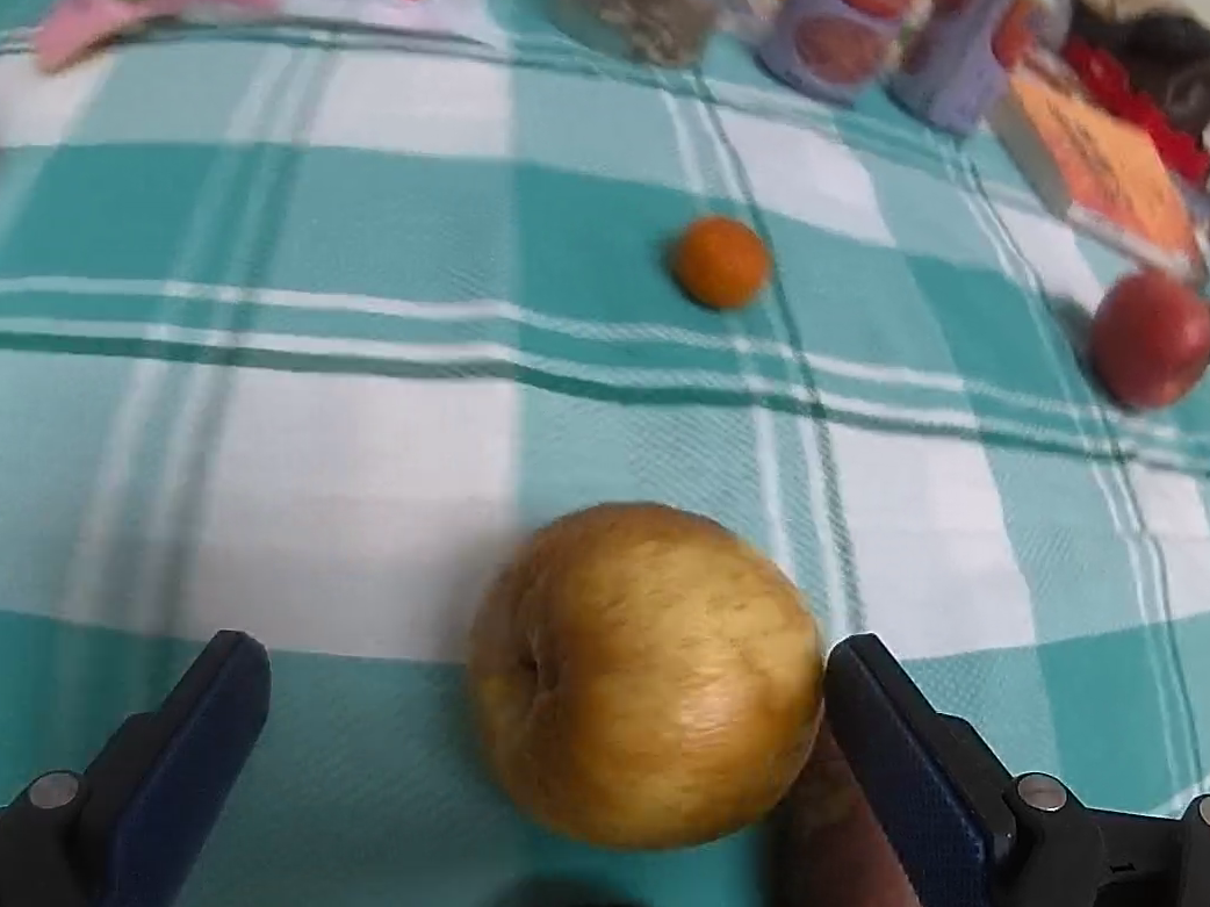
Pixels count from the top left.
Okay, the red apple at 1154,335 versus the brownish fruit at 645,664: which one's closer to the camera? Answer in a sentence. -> The closer one is the brownish fruit.
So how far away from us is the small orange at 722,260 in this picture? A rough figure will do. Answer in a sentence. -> The small orange at 722,260 sits about 8 inches away.
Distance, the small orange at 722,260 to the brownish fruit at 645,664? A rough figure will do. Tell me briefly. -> Around 6 inches, point to point.
